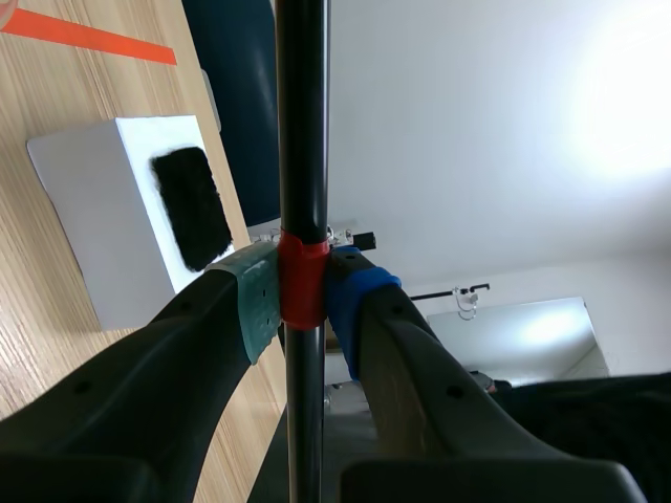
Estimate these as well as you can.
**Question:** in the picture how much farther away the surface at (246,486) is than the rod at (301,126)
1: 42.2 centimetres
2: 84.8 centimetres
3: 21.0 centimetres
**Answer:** 1

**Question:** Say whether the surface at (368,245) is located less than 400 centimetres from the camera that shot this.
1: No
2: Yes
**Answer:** 2

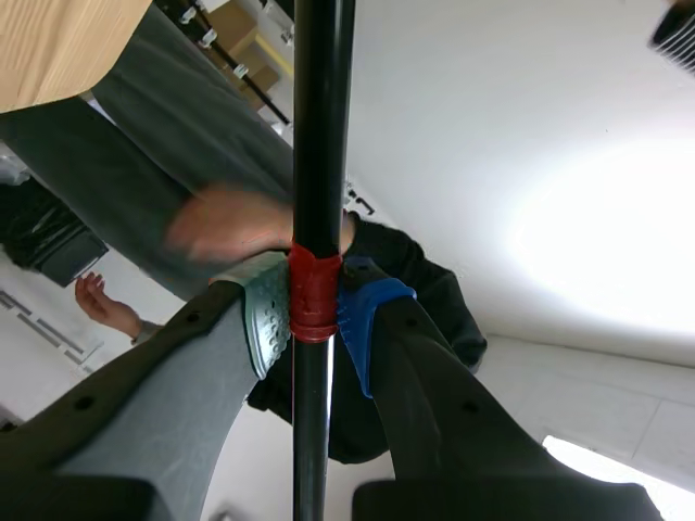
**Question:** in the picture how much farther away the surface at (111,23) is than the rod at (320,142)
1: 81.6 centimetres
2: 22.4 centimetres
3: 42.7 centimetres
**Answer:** 2

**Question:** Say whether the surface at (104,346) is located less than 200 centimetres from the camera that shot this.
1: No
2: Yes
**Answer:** 1

